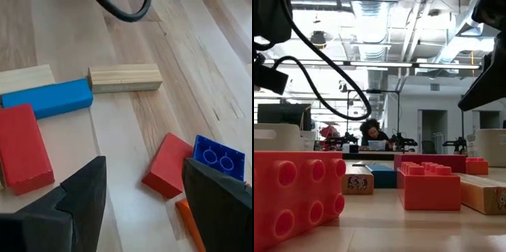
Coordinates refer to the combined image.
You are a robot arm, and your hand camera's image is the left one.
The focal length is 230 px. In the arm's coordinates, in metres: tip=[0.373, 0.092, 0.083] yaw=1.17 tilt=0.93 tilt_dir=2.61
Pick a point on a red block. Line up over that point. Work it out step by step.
Red block: pixel (166, 174)
Spot straight below the gripper: (118, 207)
Offset right in the image ≈ 0.035 m
Offset up in the image ≈ 0.022 m
Image right, in the arm's axes = (cos(yaw), sin(yaw)) = (cos(1.17), sin(1.17)) = (0.390, 0.921)
Image up, in the arm's axes = (-sin(yaw), cos(yaw)) = (-0.921, 0.390)
Move = offset right · image right + offset up · image up = 0.035 · (0.390, 0.921) + 0.022 · (-0.921, 0.390) = (-0.007, 0.041) m
New position = tip + move = (0.373, 0.092) + (-0.007, 0.041) = (0.366, 0.133) m
Distance to move = √((-0.007)² + 0.041²) = 0.042 m
Lined up before moving (within 0.02 m)? 0.042 ≥ 0.02, so no
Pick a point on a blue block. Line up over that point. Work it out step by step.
Blue block: pixel (219, 160)
Spot straight below the gripper: (118, 207)
Offset right in the image ≈ 0.086 m
Offset up in the image ≈ 0.040 m
Image right, in the arm's axes = (cos(yaw), sin(yaw)) = (cos(1.17), sin(1.17)) = (0.390, 0.921)
Image up, in the arm's axes = (-sin(yaw), cos(yaw)) = (-0.921, 0.390)
Move = offset right · image right + offset up · image up = 0.086 · (0.390, 0.921) + 0.040 · (-0.921, 0.390) = (-0.003, 0.095) m
New position = tip + move = (0.373, 0.092) + (-0.003, 0.095) = (0.370, 0.187) m
Distance to move = √((-0.003)² + 0.095²) = 0.095 m
Lined up before moving (within 0.02 m)? 0.095 ≥ 0.02, so no
